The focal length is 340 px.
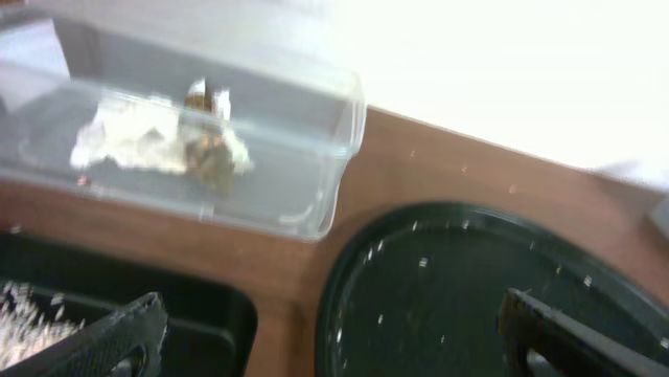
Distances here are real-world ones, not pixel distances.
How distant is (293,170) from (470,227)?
0.209 m

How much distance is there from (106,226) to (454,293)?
29.7cm

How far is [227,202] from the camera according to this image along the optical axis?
30.8cm

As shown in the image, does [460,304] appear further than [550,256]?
No

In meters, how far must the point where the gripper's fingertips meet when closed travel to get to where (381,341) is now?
0.175

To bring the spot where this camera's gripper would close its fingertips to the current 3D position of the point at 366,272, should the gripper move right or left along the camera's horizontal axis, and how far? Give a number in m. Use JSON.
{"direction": "right", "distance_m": 0.027}

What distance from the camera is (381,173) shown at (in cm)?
43.2

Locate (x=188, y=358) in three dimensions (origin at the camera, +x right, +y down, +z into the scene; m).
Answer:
(-0.091, 0.105, 0.208)

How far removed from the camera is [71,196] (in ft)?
0.926

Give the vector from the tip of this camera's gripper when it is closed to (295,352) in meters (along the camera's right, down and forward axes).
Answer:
(-0.027, 0.077, 0.135)

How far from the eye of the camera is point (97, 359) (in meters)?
0.069

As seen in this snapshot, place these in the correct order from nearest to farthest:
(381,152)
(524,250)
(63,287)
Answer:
(63,287)
(524,250)
(381,152)

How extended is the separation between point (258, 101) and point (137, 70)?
0.148 metres

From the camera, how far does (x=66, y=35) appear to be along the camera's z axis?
13.52 inches

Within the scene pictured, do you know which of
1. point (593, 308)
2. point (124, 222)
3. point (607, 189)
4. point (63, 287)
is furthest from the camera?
point (607, 189)

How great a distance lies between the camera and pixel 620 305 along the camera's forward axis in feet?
1.129

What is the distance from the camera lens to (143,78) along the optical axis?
41.3 cm

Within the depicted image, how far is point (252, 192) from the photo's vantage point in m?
0.329

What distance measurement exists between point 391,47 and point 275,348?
0.464 m

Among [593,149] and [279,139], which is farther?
[593,149]

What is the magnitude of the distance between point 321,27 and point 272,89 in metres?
0.181

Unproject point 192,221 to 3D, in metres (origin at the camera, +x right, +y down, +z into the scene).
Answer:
(-0.125, 0.028, 0.295)

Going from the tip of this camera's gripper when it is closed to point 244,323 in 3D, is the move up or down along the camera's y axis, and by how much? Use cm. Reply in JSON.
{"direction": "down", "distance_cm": 5.3}

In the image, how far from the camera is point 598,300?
342mm

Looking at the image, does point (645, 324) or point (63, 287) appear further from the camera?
point (645, 324)

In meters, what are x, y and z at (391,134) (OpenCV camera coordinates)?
(0.085, -0.085, 0.525)

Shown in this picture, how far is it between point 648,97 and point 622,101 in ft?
0.115
